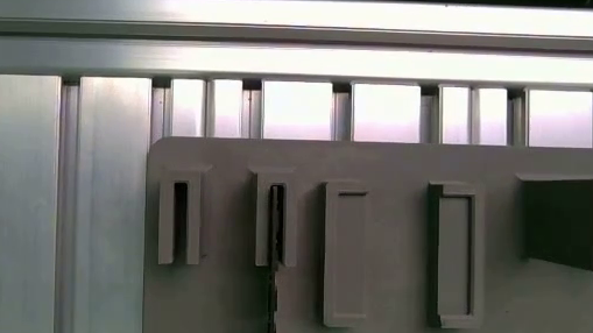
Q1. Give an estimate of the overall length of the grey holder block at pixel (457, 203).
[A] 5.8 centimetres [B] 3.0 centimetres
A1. A

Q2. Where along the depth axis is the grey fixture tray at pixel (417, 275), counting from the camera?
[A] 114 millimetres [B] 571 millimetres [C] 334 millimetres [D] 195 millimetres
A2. D

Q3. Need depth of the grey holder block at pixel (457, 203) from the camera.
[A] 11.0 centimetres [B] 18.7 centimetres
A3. B

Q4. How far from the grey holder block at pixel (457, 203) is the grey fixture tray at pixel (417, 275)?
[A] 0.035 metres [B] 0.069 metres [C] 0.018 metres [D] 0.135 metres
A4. A

